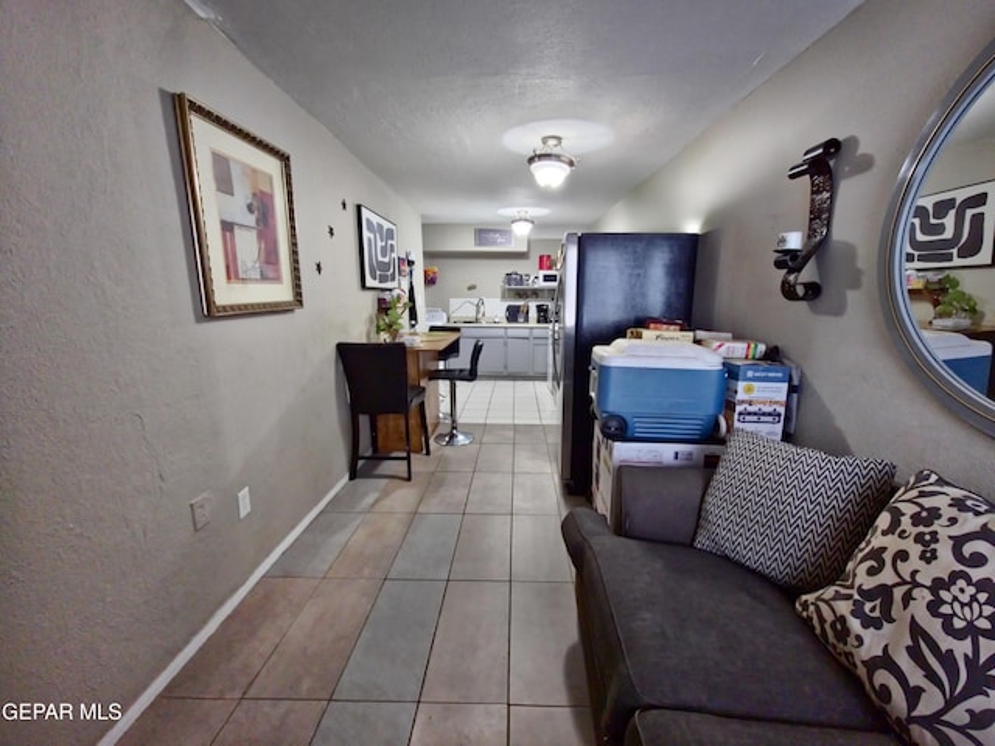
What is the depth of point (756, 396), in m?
1.584
